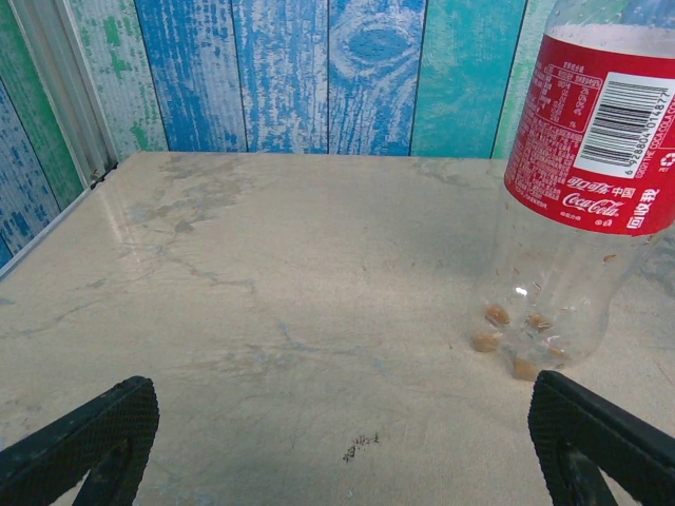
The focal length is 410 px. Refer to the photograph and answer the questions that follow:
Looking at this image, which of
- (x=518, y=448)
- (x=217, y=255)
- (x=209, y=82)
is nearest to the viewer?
(x=518, y=448)

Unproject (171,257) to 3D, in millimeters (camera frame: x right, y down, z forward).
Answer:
(-129, 3, 316)

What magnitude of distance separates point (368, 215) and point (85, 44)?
0.350 m

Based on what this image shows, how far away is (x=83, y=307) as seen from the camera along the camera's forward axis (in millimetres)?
273

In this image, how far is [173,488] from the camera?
0.184 meters

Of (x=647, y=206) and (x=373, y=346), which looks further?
(x=373, y=346)

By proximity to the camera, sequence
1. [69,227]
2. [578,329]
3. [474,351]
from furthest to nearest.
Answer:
1. [69,227]
2. [474,351]
3. [578,329]

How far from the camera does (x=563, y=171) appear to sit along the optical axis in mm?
158

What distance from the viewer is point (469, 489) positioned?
18.5 centimetres

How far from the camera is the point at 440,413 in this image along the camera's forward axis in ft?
0.705

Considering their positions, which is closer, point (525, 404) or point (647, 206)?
point (647, 206)

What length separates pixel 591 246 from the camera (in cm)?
16.7

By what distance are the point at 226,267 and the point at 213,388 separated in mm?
105

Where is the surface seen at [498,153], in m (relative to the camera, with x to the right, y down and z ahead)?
(0.185, -0.117, 0.479)

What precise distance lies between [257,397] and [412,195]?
24.8 cm

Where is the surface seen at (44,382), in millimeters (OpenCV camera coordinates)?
(-164, 72, 227)

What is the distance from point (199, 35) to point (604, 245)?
16.46 inches

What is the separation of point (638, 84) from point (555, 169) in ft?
0.125

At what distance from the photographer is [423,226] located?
354 mm

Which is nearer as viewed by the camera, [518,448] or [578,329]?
[518,448]

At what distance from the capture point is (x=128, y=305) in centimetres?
27.5

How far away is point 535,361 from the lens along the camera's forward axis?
0.241 m

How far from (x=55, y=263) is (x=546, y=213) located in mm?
334
